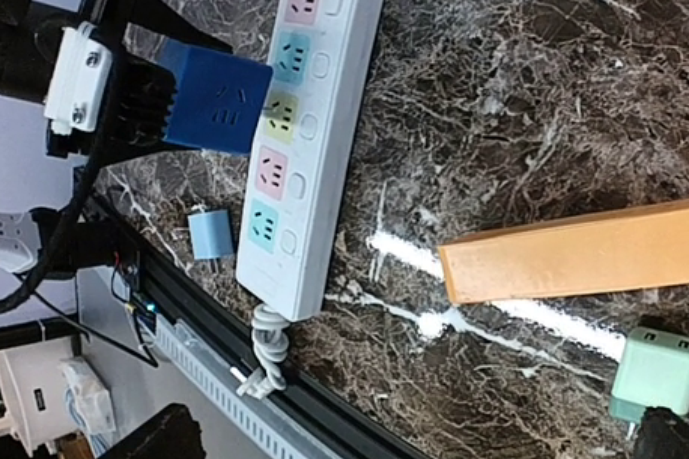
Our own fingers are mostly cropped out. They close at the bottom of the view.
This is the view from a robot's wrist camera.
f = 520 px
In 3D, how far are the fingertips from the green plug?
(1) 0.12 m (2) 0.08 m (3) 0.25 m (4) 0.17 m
4
